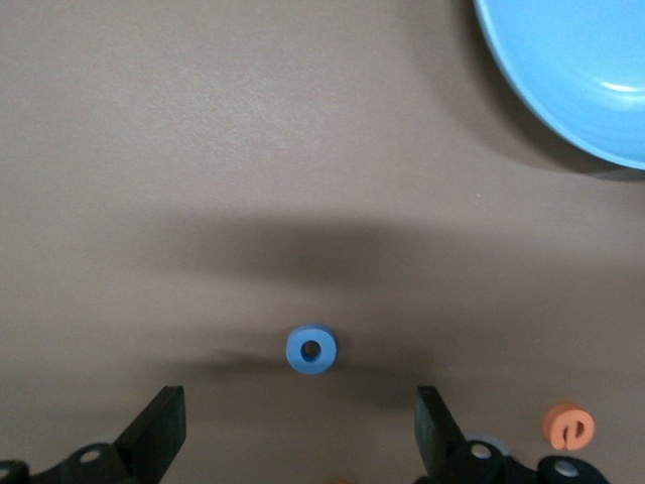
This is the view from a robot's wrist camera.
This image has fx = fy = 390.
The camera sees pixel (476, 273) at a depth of 20.4 centimeters.
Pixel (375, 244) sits 19.7 centimeters from the camera.
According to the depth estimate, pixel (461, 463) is 10.0 centimeters from the camera.
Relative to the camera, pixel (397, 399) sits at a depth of 21.3 centimeters.
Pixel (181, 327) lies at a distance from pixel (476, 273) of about 15.3 centimeters.
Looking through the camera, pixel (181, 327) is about 19.5 centimeters away.
